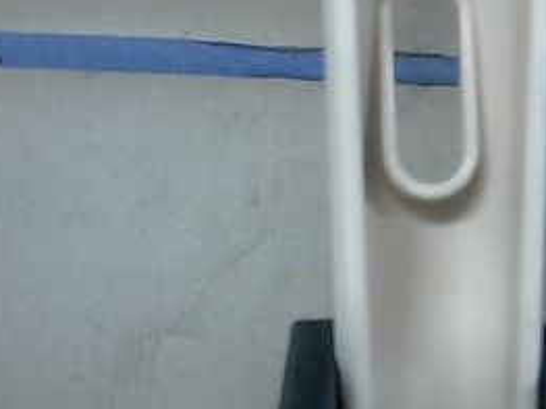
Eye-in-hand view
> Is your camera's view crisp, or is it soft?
The view is soft and a bit blurry, without much fine detail.
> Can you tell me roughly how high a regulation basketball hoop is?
A regulation basketball hoop is 10 feet, or about 3.05 metres, above the floor.
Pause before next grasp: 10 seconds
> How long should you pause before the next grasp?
10 seconds
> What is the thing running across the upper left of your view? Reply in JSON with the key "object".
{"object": "strip of blue tape"}
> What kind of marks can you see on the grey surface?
faint scuffs and smudges
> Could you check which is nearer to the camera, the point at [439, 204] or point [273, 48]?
the point at [439, 204]
